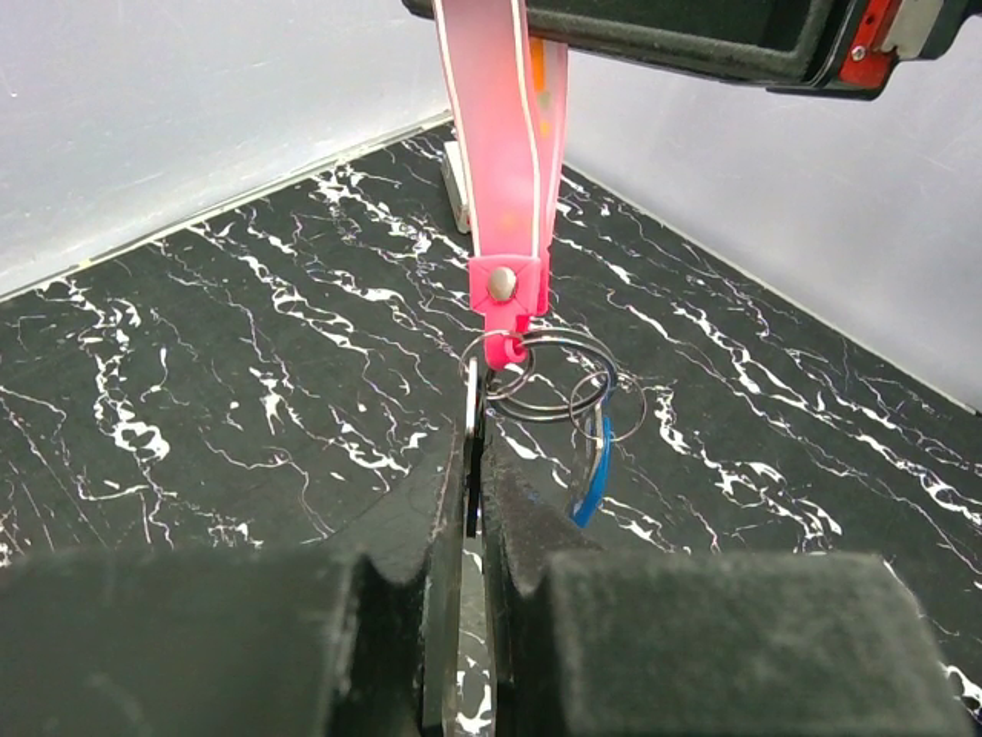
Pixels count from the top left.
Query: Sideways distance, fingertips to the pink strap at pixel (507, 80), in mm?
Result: right by 7 millimeters
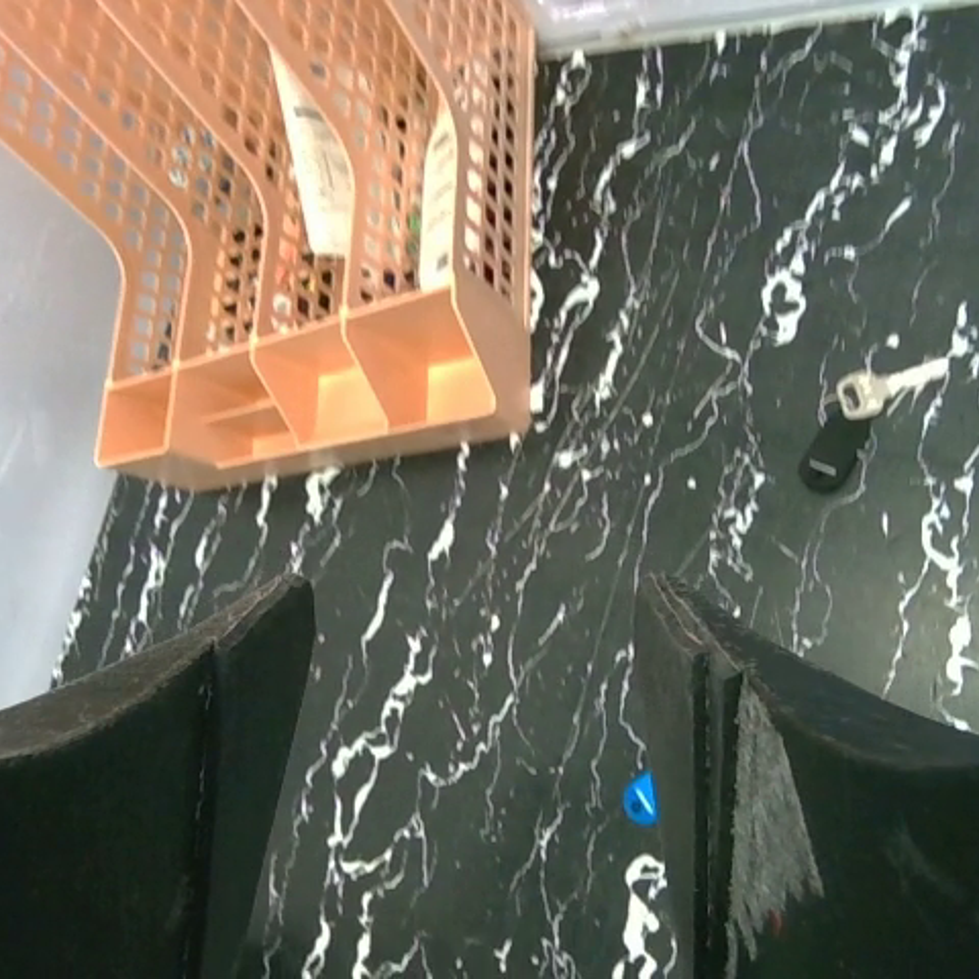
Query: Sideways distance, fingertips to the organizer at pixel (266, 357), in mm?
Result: left by 153 millimeters
